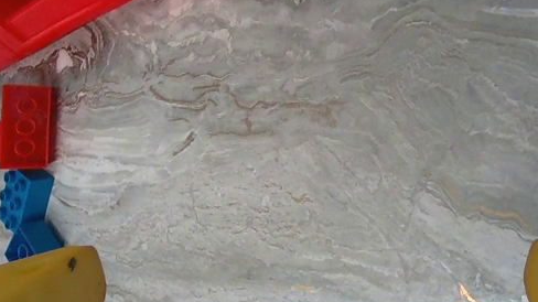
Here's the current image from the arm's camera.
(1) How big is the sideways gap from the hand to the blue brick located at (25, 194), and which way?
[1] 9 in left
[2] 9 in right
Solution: [1] 9 in left
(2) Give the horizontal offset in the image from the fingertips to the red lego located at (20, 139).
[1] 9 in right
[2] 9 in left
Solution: [2] 9 in left
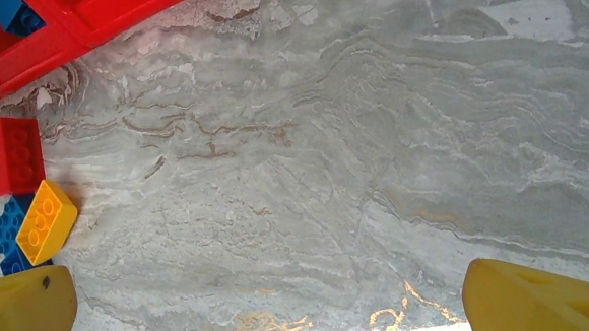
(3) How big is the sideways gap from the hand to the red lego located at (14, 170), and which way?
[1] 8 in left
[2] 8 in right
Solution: [1] 8 in left
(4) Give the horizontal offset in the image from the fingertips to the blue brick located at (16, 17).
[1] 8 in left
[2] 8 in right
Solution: [1] 8 in left
